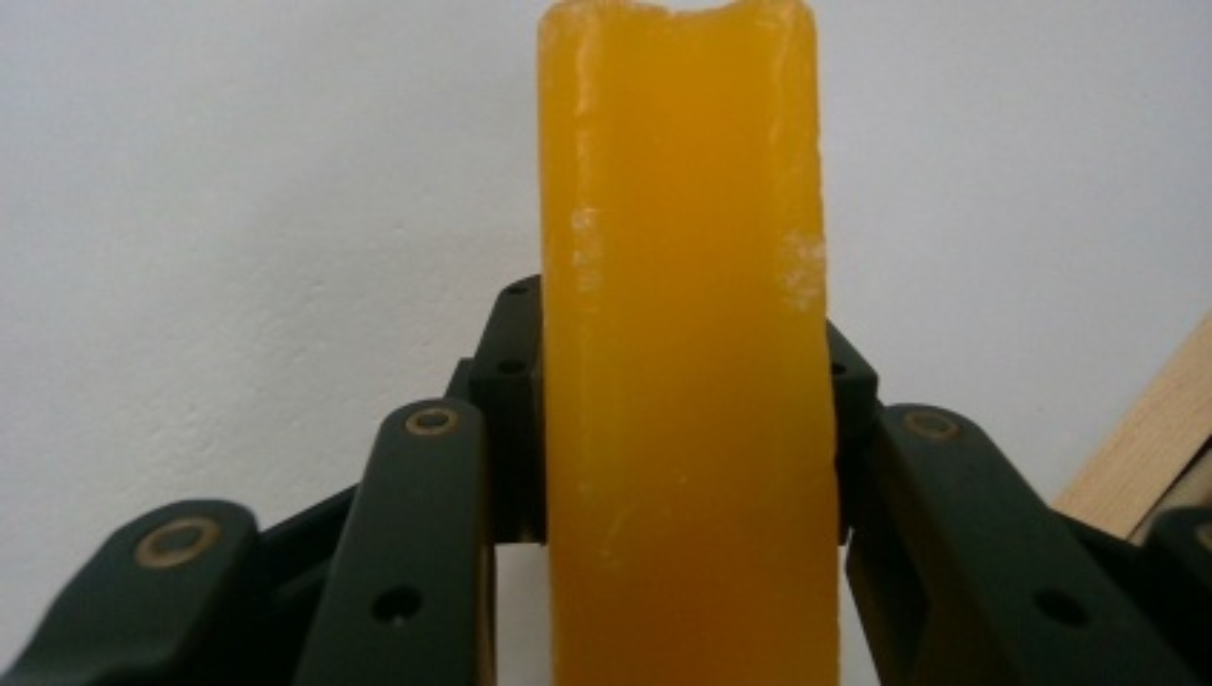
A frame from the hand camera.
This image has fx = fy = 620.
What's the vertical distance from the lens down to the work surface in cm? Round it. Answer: 15 cm
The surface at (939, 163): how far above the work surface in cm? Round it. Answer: 0 cm
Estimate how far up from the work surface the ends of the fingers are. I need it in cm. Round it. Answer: 4 cm
